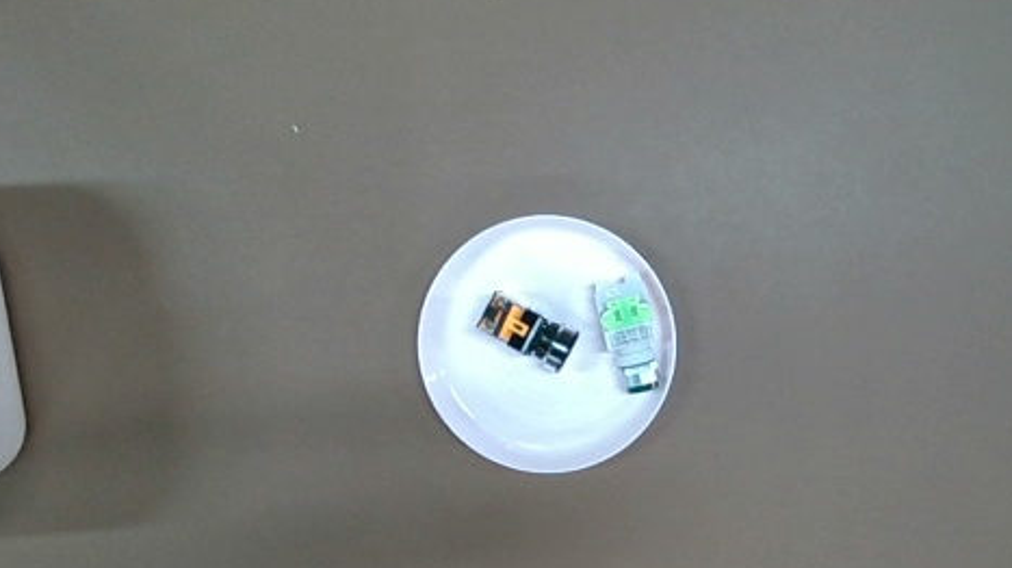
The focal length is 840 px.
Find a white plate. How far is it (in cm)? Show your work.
Position in the image: (534, 421)
Edges: (419, 343), (675, 343)
Span in pixels = 675 - 419 = 256 px
True span ~ 18.3 cm
Depth = focal length * true span / span in pixels = 840 * 18.3 / 256 = 60.0 cm
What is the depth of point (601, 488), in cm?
63.3
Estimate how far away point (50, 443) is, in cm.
63.1
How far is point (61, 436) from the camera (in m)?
0.630
